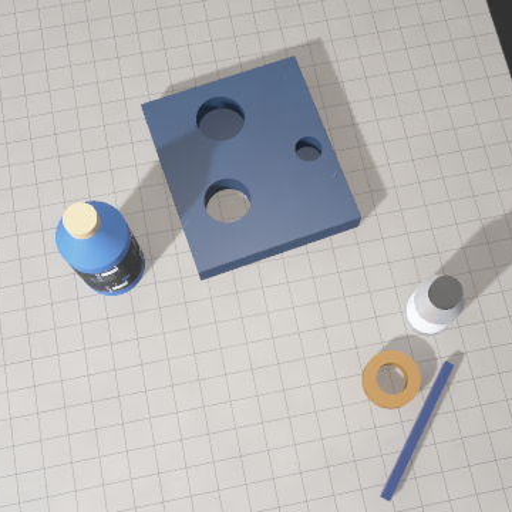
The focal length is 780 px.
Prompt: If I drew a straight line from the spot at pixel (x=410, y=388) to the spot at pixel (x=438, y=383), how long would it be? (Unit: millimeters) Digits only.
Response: 31

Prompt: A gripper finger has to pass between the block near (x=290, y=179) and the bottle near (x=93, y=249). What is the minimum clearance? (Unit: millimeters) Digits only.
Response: 48

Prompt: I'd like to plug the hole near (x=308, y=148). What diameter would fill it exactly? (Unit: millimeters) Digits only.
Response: 29

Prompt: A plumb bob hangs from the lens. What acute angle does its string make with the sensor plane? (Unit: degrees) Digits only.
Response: 73

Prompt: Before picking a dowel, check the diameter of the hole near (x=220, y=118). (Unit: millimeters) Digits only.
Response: 53

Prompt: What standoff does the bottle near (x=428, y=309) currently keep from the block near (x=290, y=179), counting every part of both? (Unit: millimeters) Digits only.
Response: 94

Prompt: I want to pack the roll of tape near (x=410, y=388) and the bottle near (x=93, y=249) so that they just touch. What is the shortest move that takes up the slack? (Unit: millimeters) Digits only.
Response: 251

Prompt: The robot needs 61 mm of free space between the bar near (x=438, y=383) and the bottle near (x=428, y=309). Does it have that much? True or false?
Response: False.

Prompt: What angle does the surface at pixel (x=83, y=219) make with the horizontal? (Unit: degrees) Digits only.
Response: 0

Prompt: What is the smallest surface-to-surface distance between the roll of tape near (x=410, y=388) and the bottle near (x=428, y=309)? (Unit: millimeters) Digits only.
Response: 29

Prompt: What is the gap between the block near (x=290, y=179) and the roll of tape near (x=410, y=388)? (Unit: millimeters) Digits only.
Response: 136

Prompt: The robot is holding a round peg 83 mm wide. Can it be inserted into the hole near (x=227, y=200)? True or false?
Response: False.

